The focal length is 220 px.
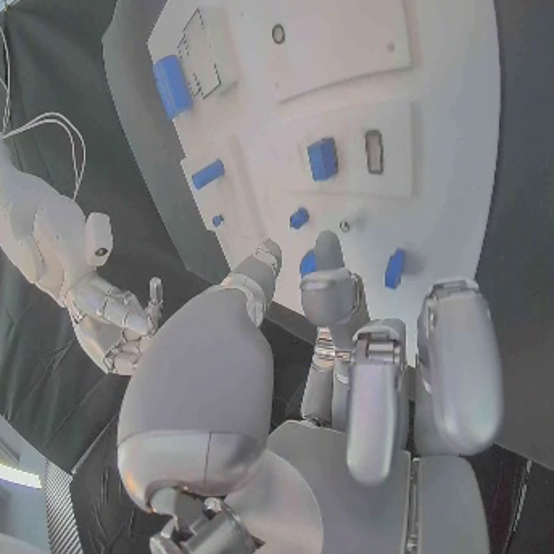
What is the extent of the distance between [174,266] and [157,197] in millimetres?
754

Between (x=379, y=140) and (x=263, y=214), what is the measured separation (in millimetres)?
169

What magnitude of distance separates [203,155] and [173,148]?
0.431 feet

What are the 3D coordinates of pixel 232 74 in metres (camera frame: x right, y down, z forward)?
(-0.046, -0.158, 0.180)

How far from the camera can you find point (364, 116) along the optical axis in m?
0.12

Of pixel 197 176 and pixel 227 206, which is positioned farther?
pixel 227 206

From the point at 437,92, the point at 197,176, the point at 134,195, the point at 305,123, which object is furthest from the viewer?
the point at 134,195

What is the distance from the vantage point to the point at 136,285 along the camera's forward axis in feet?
3.70

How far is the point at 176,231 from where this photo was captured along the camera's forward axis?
2.044ft

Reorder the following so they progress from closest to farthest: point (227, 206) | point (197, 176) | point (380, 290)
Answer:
point (380, 290), point (197, 176), point (227, 206)

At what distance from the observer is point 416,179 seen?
4.91 inches

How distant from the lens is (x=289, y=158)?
0.19m

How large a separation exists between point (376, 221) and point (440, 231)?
5.2 centimetres

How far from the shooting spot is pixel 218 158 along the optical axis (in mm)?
257

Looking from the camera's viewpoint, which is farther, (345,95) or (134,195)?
(134,195)

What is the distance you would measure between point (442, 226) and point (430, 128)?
0.182 feet

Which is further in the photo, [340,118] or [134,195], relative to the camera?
[134,195]

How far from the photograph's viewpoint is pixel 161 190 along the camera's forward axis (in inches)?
21.09

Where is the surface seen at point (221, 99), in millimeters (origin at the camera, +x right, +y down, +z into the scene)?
(-64, -160, 214)

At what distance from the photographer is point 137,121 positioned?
42.5cm

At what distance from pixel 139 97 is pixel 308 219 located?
1.447ft

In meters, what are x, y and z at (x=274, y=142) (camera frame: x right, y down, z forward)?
(-0.004, -0.103, 0.196)

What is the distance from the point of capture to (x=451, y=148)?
0.10 meters
